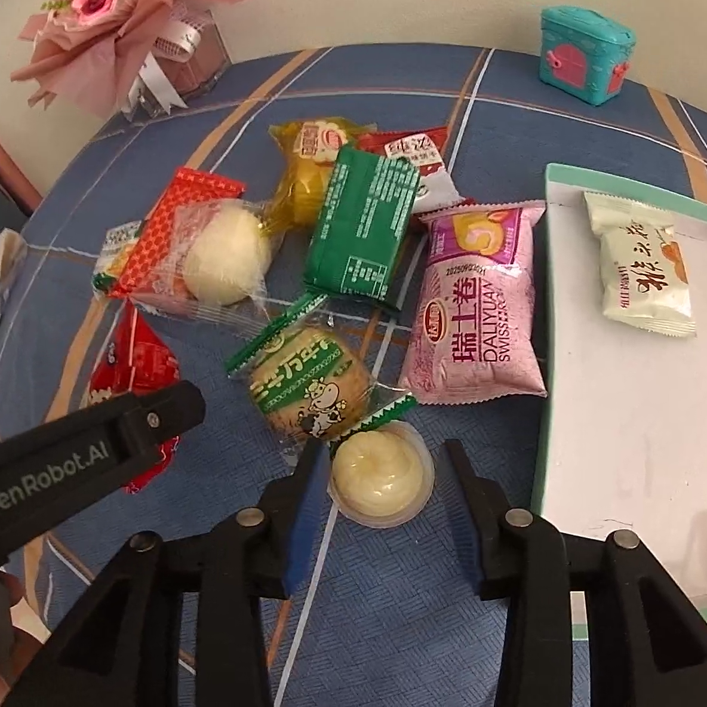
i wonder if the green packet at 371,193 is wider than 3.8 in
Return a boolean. False
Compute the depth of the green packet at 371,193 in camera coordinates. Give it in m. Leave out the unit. 0.161
